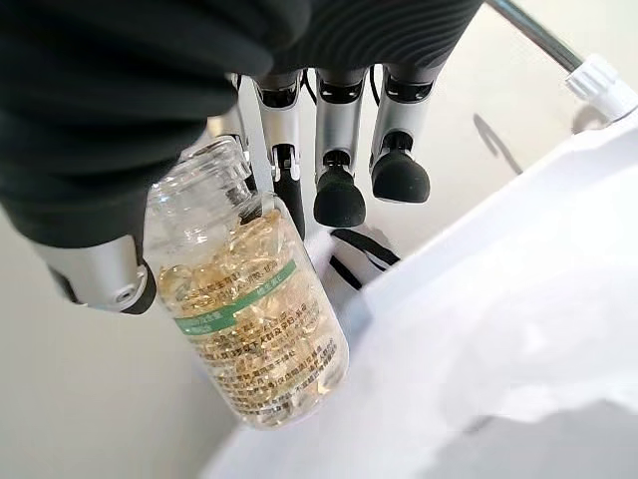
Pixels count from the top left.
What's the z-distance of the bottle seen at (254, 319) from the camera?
Approximately 8.7 cm
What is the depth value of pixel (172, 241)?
Approximately 8.1 cm
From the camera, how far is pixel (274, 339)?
Approximately 9.1 cm
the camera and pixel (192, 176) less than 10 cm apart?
Yes
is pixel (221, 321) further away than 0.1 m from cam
No
